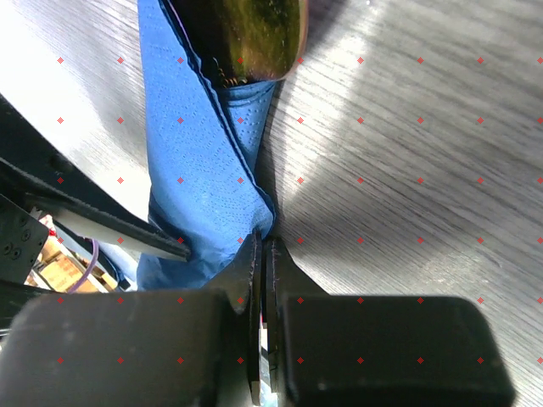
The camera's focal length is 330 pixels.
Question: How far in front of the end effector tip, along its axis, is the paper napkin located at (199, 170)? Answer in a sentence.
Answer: It's 0.3 in.

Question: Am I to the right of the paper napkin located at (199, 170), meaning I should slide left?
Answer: Yes

